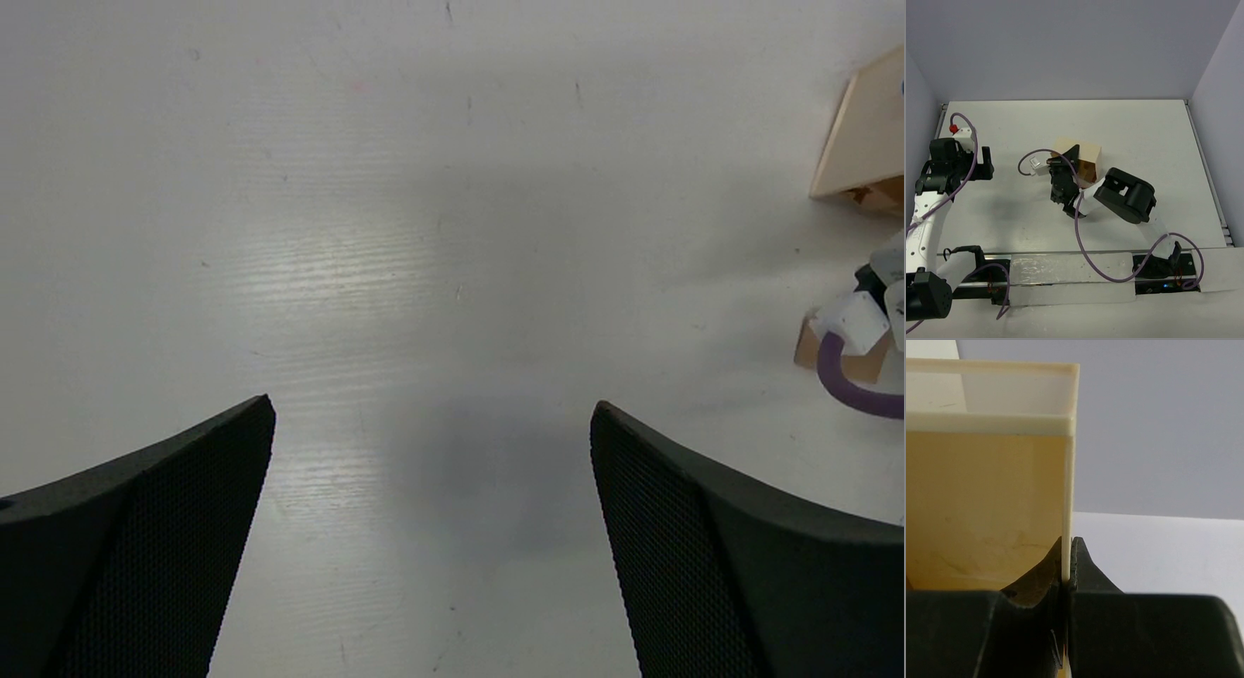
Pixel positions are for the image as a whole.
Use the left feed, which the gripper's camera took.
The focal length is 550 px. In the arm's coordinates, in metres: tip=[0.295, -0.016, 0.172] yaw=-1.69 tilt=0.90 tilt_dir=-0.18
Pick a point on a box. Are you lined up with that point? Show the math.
Box: at (865, 134)
Spot straight below the gripper: (421, 377)
Gap right in the picture ≈ 0.243 m
Gap up in the picture ≈ 0.137 m
Picture right, in the arm's axes = (cos(yaw), sin(yaw)) = (cos(-1.69), sin(-1.69)) = (-0.119, -0.993)
Picture up, in the arm's axes = (-sin(yaw), cos(yaw)) = (0.993, -0.119)
Move = gap right * picture right + gap up * picture up = 0.243 * (-0.119, -0.993) + 0.137 * (0.993, -0.119) = (0.107, -0.258) m
Target = tip + move = (0.295, -0.016) + (0.107, -0.258) = (0.402, -0.274) m
Distance to move = sqrt(0.107^2 + (-0.258)^2) = 0.279 m
Lined up (within 0.02 m)? 0.279 >= 0.02, so no
